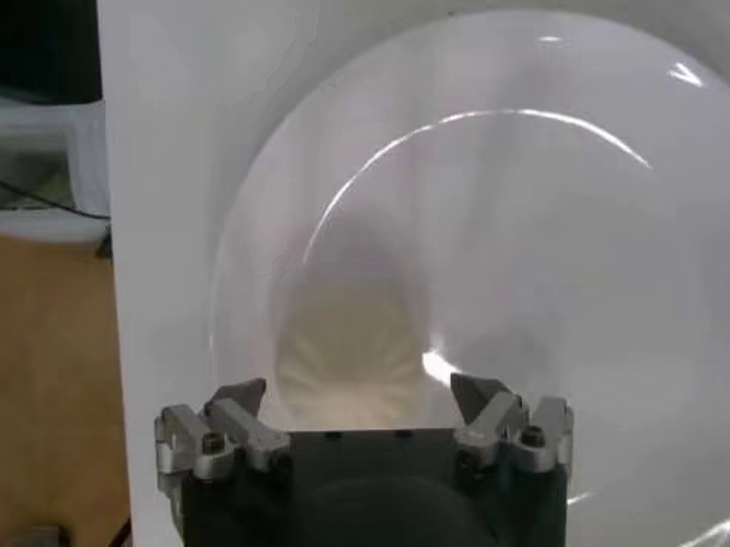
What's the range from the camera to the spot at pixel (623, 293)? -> 10.9 inches from the camera.
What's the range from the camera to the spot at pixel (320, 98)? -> 10.0 inches from the camera.
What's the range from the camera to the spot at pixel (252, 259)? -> 10.5 inches from the camera.
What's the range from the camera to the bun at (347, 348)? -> 10.2 inches from the camera.
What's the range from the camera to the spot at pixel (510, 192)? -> 10.9 inches from the camera.
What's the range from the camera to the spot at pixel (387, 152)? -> 10.7 inches from the camera.
